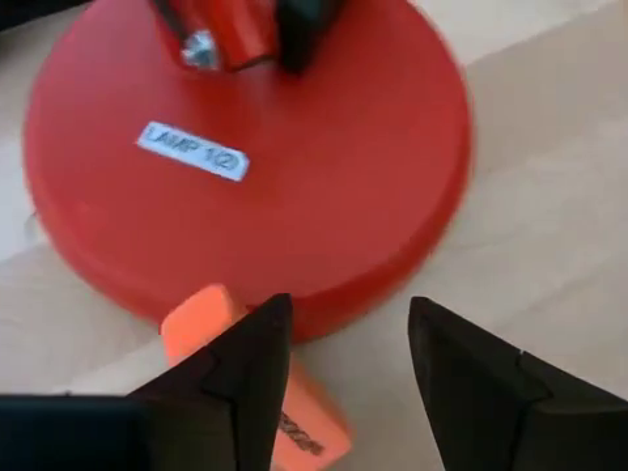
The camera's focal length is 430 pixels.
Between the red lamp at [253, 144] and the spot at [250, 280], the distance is 4.1 cm.
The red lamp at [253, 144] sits 12.6 cm from the camera.
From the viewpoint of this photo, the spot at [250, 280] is 11.3 cm away.
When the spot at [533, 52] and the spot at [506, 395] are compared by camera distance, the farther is the spot at [533, 52].
